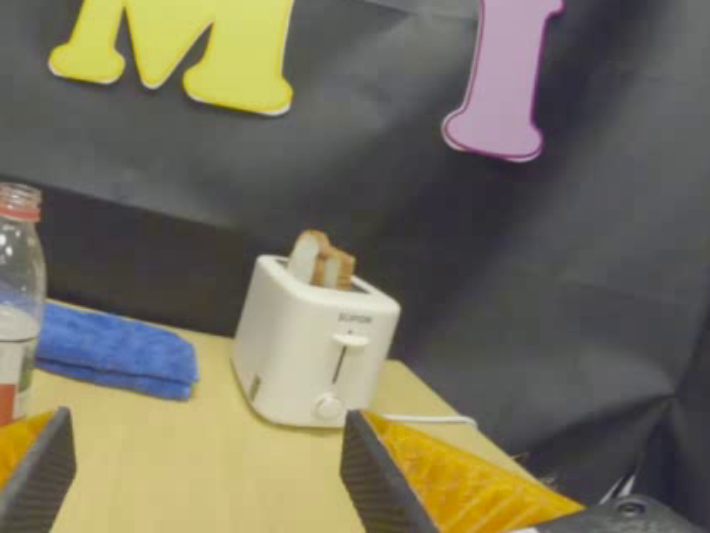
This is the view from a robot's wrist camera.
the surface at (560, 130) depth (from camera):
71 cm
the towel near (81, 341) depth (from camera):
52 cm
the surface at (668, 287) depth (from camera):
75 cm
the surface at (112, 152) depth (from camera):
66 cm
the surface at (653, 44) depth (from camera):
69 cm
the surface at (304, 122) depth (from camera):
69 cm
